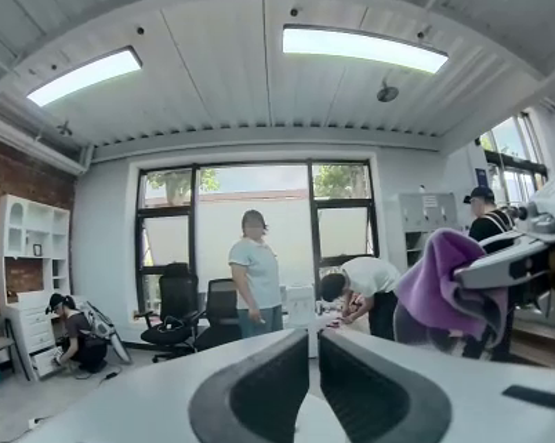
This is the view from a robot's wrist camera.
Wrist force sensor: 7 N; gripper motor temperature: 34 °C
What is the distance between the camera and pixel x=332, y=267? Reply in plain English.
That's 2.88 m.
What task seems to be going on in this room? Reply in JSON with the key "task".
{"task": "cleaning and tidying the room"}
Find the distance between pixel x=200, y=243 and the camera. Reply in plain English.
Maybe 3.02 m.
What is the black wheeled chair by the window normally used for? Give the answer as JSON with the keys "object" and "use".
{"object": "office chair", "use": "sitting on, usually at a desk"}
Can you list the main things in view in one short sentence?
In view are four people, office chairs, a white shelf unit, large windows, ceiling lights, grey lockers, a purple cloth and a black gripper.
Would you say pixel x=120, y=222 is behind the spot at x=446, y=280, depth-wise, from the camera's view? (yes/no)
yes
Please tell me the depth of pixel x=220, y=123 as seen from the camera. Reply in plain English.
Roughly 2.64 m from the viewpoint.
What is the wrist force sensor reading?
The wrist force sensor reads 7 N.
